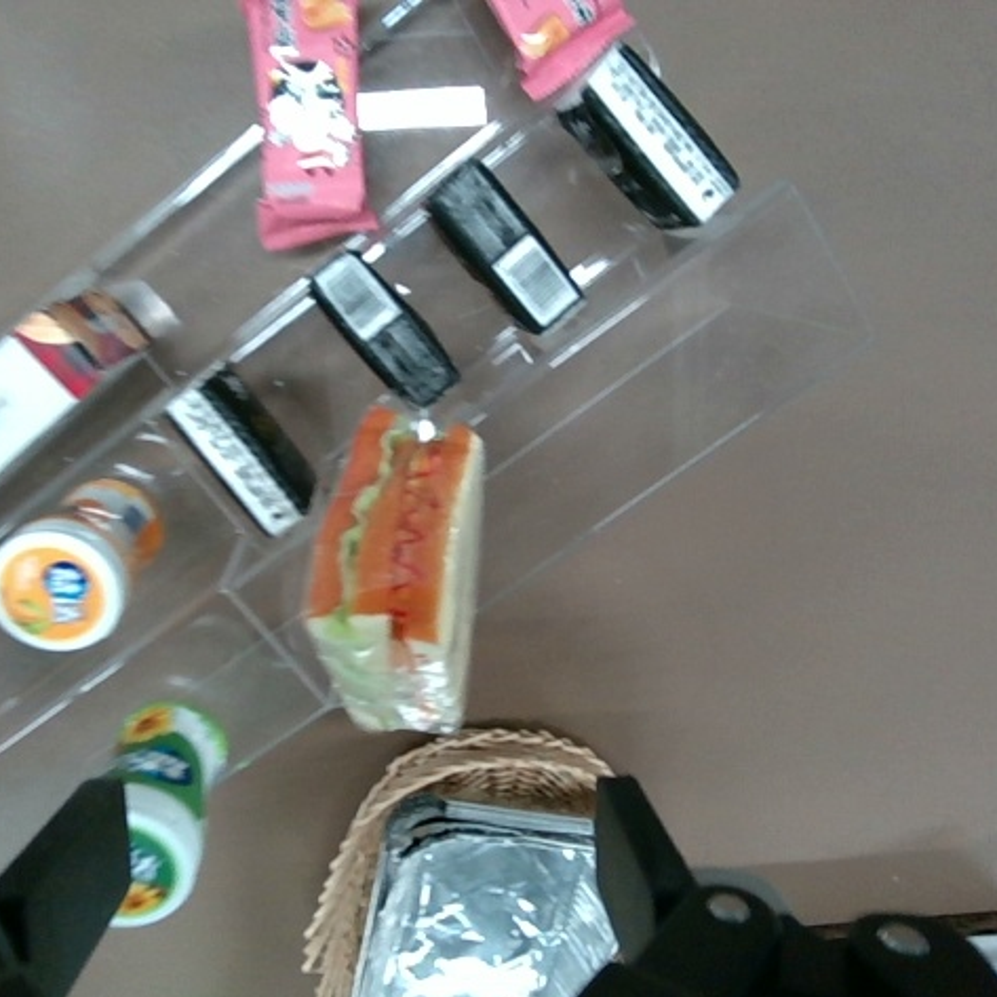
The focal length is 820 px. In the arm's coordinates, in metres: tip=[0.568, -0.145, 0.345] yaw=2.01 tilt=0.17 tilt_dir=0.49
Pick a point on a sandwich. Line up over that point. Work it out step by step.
Sandwich: at (399, 565)
Spot straight below the gripper: (387, 568)
Offset right in the image: about 0.003 m
Offset up in the image: about 0.000 m
Image right, in the arm's axes = (cos(yaw), sin(yaw)) = (cos(2.01), sin(2.01)) = (-0.425, 0.905)
Image up, in the arm's axes = (-sin(yaw), cos(yaw)) = (-0.905, -0.425)
Move = offset right * image right + offset up * image up = 0.003 * (-0.425, 0.905) + 0.000 * (-0.905, -0.425) = (-0.001, 0.003) m
Target = tip + move = (0.568, -0.145) + (-0.001, 0.003) = (0.567, -0.142) m
Length of the move = sqrt((-0.001)^2 + 0.003^2) = 0.003 m
Lined up before the move (within 0.02 m)? 0.003 < 0.02, so yes
